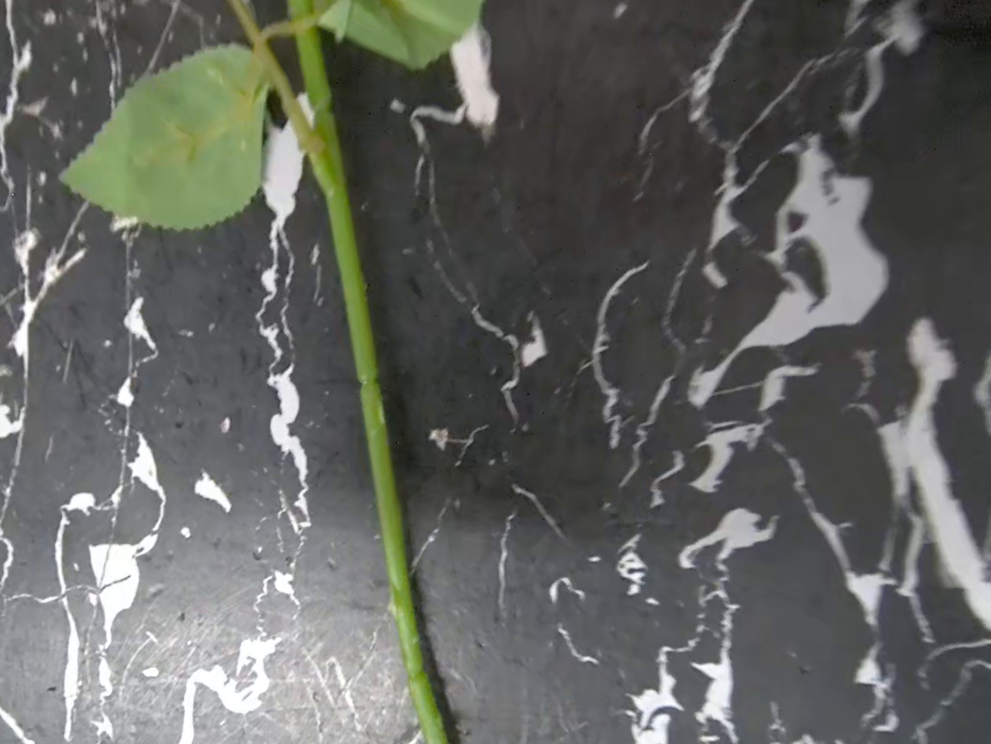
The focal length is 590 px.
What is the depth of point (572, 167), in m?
0.136
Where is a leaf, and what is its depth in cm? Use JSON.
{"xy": [172, 166], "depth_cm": 13.9}
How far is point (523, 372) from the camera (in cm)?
14.3
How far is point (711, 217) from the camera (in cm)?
13.5
